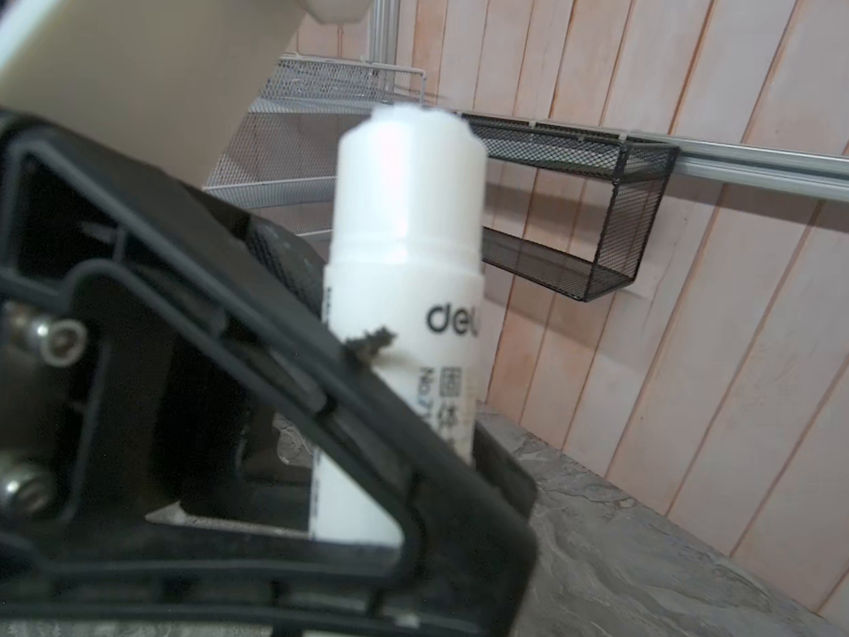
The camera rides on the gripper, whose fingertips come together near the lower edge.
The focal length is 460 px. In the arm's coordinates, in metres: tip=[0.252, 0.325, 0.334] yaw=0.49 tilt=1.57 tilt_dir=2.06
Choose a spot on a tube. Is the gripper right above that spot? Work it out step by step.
Tube: at (405, 230)
Spot straight below the gripper: (367, 610)
Error right in the picture ~ 0.002 m
Error up in the picture ~ 0.002 m
Picture right, in the arm's axes = (cos(yaw), sin(yaw)) = (cos(0.49), sin(0.49)) = (0.882, 0.471)
Picture up, in the arm's axes = (-sin(yaw), cos(yaw)) = (-0.471, 0.882)
Move = error right * picture right + error up * picture up = 0.002 * (0.882, 0.471) + 0.002 * (-0.471, 0.882) = (0.001, 0.003) m
Goal = tip + move = (0.252, 0.325) + (0.001, 0.003) = (0.253, 0.328) m
Length of the move = sqrt(0.001**2 + 0.003**2) = 0.003 m
Lined up (within 0.02 m)? 0.003 < 0.02, so yes
